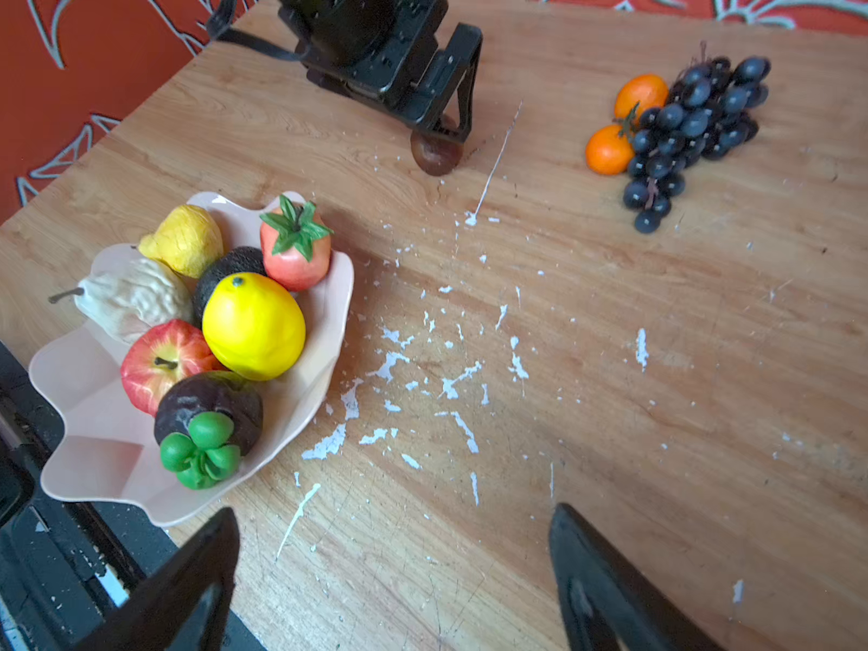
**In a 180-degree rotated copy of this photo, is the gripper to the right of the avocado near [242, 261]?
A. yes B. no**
B. no

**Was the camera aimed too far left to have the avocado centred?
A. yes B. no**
B. no

